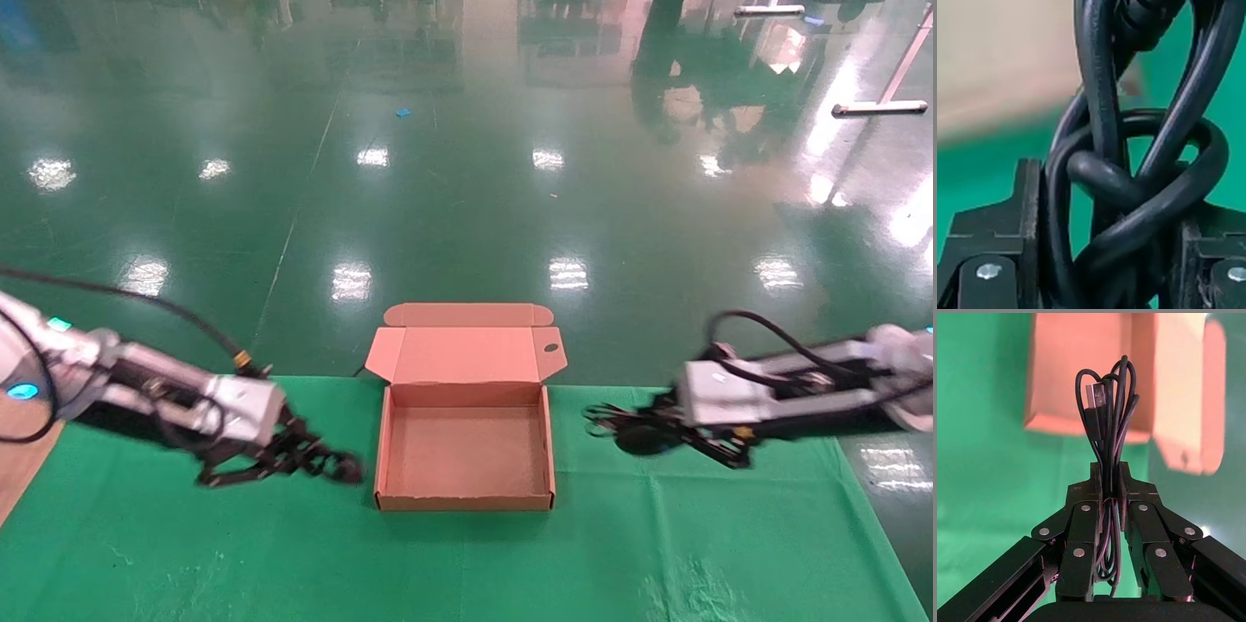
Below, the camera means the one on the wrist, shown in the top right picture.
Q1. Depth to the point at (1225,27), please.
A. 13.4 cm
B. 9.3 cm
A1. A

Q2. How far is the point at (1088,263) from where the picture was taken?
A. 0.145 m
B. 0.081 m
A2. A

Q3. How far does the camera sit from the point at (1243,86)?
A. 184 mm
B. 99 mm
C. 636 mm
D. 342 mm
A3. D

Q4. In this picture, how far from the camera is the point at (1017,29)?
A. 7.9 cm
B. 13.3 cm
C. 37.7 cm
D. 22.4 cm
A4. C

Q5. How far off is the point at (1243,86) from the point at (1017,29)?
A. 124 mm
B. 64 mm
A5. A

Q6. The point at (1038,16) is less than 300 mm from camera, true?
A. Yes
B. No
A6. B

